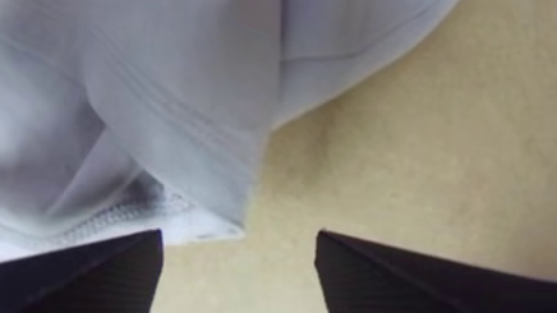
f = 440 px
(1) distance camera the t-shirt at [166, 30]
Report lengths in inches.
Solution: 5in.
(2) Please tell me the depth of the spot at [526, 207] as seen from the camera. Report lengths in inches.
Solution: 6in.
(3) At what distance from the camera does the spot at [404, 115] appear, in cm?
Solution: 14cm.
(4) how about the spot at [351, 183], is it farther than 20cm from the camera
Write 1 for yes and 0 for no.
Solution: 0
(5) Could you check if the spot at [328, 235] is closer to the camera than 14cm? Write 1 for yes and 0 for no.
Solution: 1
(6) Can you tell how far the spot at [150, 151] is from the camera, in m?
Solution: 0.12m.
